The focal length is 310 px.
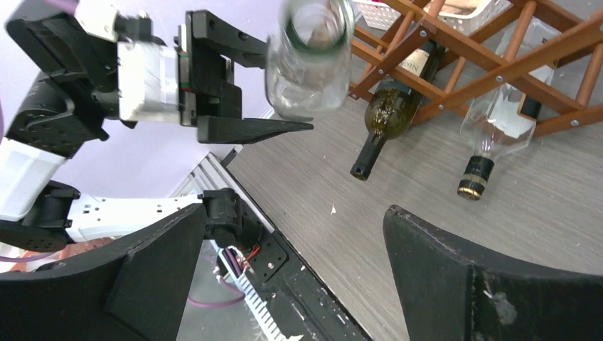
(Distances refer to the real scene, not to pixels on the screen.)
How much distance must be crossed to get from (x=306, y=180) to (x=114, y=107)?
1.308ft

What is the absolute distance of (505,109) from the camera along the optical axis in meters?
0.386

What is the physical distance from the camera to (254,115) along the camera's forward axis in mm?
842

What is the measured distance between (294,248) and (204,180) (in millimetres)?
344

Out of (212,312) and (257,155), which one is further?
(257,155)

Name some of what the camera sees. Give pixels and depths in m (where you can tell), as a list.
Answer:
- clear bottle [498, 121]
- dark green wine bottle [387, 114]: 0.476 m

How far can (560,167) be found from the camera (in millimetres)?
417

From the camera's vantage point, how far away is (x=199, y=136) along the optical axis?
0.241m

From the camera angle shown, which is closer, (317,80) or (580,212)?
(317,80)

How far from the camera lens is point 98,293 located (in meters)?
0.071

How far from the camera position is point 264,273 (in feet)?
1.875

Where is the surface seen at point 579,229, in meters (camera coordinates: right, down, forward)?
(0.350, 0.069, 0.377)

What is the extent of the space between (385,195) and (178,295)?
45.4 cm

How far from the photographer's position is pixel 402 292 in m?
0.123

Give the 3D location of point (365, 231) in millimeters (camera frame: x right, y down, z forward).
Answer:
(114, 96, 517)

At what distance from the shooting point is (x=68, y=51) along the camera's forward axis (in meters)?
0.237

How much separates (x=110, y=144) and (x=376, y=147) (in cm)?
57.7

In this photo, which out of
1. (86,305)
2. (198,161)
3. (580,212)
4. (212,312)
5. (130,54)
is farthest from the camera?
(198,161)
